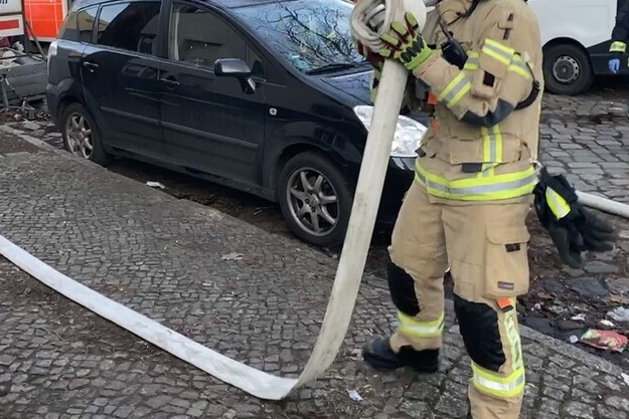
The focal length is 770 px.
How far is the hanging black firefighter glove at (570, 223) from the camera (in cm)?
259.6
